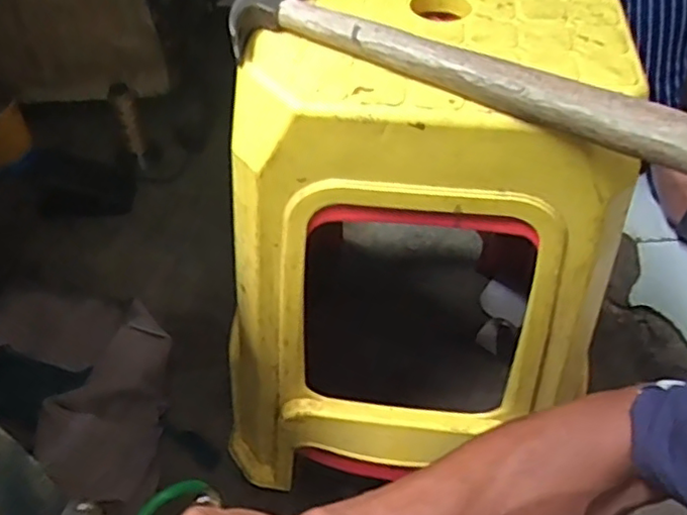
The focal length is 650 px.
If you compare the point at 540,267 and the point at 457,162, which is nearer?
the point at 457,162

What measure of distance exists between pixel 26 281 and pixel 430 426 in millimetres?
580

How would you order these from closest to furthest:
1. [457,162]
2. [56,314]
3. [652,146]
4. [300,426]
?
1. [652,146]
2. [457,162]
3. [300,426]
4. [56,314]

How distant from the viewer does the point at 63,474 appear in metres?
0.633

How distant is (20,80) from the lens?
3.369 ft

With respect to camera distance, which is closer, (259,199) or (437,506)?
(437,506)

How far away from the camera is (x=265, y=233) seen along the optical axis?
46.7 centimetres

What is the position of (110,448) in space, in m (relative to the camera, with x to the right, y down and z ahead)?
(-0.247, 0.203, 0.686)

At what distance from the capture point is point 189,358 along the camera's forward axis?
31.84 inches

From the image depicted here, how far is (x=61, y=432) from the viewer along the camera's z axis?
0.659m

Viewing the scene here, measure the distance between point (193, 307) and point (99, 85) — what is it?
438 millimetres

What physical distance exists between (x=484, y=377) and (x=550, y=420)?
0.440 m

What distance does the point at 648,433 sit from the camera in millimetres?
373

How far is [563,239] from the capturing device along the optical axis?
0.433 metres

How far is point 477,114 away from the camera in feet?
1.266

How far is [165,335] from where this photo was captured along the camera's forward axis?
80.9cm

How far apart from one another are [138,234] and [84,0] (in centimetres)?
35.9

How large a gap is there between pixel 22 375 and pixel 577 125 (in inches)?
25.55

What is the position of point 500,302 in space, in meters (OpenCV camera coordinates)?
(0.211, 0.060, 0.876)

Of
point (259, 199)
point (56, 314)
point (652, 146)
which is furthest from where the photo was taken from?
point (56, 314)

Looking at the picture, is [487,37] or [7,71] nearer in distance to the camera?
[487,37]

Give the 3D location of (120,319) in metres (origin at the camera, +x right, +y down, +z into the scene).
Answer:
(-0.280, 0.078, 0.810)

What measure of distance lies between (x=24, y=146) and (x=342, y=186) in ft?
2.592
